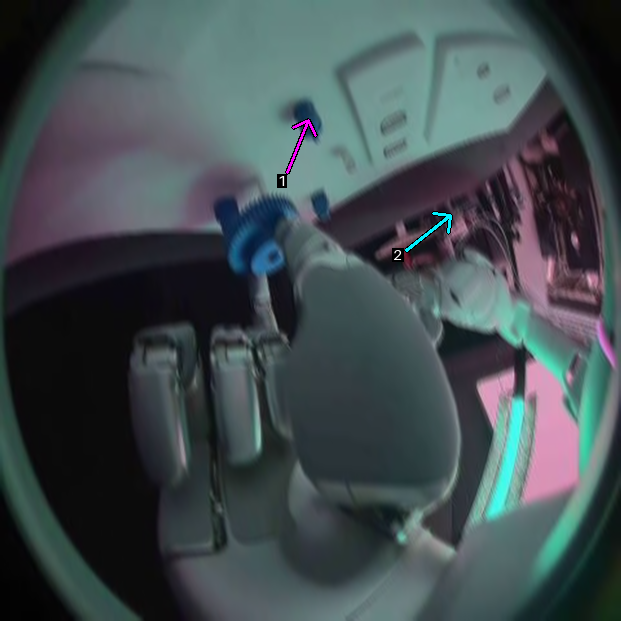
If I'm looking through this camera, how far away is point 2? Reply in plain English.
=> The range from the camera to point 2 is 87.0 centimetres.
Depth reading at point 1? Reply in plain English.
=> Along the camera's viewing axis, point 1 is 8.0 centimetres out.
